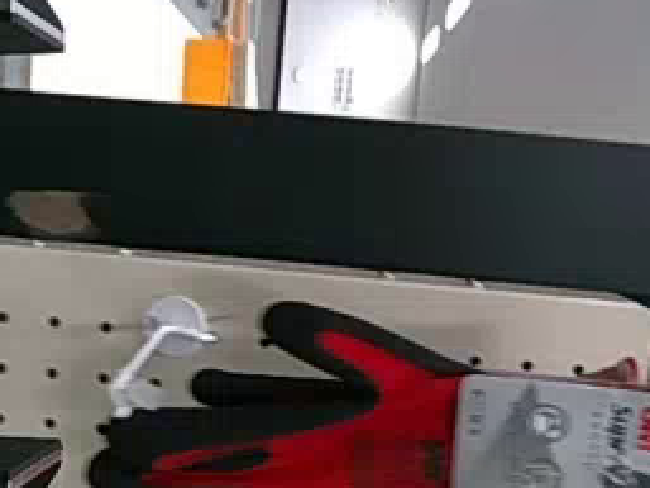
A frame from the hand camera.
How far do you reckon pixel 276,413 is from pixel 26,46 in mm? The distance of pixel 276,413 from pixel 26,46 is about 153 millimetres.
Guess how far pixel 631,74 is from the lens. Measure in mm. Pixel 631,74 has a depth from the camera of 2461 millimetres.
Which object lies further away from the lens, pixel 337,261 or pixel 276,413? Measured from the camera, the farther of pixel 337,261 and pixel 276,413 is pixel 337,261.
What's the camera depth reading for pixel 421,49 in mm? Pixel 421,49 has a depth from the camera of 5566 millimetres.
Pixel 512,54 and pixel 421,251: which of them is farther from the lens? Ranking pixel 512,54 and pixel 421,251 by depth, the farther comes out as pixel 512,54.
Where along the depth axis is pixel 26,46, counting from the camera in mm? Pixel 26,46 is at a depth of 136 millimetres.
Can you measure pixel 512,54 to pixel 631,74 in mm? The direct distance between pixel 512,54 and pixel 631,74 works out to 1293 millimetres.
